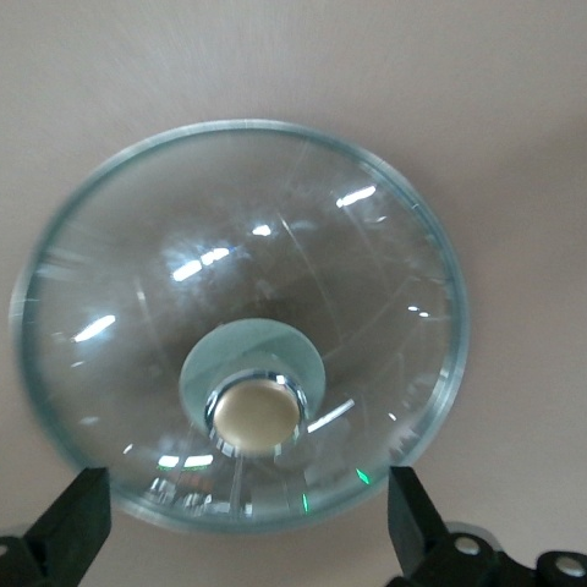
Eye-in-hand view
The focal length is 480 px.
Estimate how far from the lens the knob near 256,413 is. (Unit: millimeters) About 218 mm
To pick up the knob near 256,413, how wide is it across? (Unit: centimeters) About 6.4 cm
